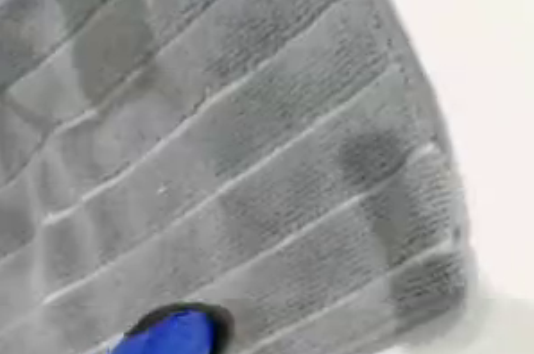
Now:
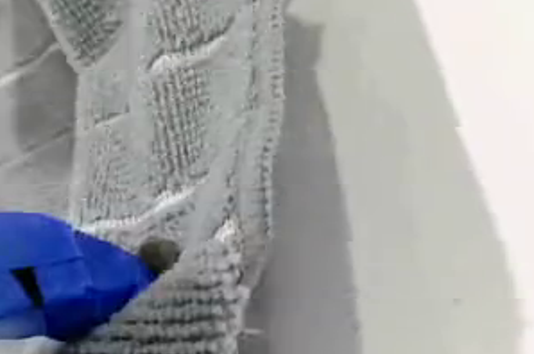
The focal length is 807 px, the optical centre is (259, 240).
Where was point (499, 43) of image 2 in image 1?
out of view
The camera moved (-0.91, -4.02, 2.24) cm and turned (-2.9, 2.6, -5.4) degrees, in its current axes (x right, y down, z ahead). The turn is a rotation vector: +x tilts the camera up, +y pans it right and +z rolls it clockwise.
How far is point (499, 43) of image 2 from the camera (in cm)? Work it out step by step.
Match in image 1: out of view, so can't triangulate
Estimated depth ≈ 18.7 cm
